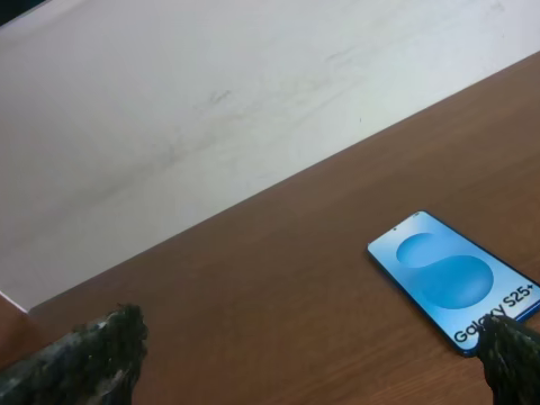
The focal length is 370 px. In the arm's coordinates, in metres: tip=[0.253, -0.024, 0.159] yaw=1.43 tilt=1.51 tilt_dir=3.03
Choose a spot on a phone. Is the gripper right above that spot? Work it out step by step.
Phone: pixel (457, 280)
Spot straight below the gripper: below the picture
Gap right in the picture ≈ 0.046 m
Gap up in the picture ≈ 0.159 m
Picture right, in the arm's axes = (cos(yaw), sin(yaw)) = (cos(1.43), sin(1.43)) = (0.140, 0.990)
Picture up, in the arm's axes = (-sin(yaw), cos(yaw)) = (-0.990, 0.140)
Move = gap right × picture right + gap up × picture up = 0.046 × (0.140, 0.990) + 0.159 × (-0.990, 0.140) = (-0.151, 0.068) m
Goal = tip + move = (0.253, -0.024) + (-0.151, 0.068) = (0.102, 0.044) m
Distance to move = √((-0.151)² + 0.068²) = 0.166 m
Lined up (within 0.02 m)? 0.166 ≥ 0.02, so no
